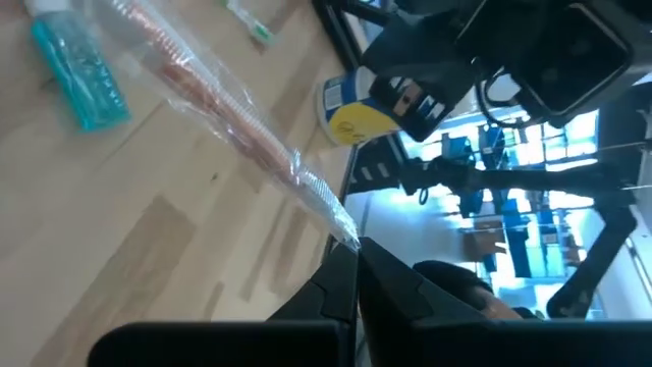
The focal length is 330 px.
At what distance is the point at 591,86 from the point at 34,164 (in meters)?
0.313

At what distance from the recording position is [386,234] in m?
3.073

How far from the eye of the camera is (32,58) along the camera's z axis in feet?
0.656

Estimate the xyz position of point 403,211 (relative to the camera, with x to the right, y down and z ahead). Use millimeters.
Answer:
(820, 270, 3580)

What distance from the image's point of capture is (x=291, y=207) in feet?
1.338

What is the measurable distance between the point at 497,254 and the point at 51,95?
4.944 metres

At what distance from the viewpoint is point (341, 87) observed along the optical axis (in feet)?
1.572

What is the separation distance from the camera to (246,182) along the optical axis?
0.345 m

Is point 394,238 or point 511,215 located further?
point 511,215

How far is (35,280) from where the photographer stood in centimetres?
18.4

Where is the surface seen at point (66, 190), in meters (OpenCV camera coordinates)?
(-0.163, 0.002, 0.204)

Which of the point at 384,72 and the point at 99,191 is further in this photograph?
the point at 99,191

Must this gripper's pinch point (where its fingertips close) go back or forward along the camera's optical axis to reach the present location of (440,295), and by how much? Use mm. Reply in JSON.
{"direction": "back", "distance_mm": 43}

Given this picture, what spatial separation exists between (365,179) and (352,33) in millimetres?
337

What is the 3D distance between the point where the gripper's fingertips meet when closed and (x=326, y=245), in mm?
362

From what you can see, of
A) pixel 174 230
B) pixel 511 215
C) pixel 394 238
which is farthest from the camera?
pixel 511 215

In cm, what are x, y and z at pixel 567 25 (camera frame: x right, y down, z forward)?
(12.5, -8.4, 17.0)

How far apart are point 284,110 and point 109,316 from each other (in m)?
0.296

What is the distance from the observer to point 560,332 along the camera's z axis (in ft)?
0.115

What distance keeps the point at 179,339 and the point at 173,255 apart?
252mm

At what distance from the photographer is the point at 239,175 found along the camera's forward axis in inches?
13.36

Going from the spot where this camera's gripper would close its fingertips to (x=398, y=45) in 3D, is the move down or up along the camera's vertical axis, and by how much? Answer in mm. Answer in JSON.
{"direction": "up", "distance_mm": 92}

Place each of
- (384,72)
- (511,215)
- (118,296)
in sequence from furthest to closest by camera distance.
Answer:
1. (511,215)
2. (118,296)
3. (384,72)

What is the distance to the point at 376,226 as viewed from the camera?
9.523 feet

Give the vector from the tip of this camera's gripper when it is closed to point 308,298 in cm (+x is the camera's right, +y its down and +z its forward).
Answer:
(-1.4, 0.3, -4.4)

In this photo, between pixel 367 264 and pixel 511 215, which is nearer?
pixel 367 264

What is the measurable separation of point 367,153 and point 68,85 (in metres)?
0.612
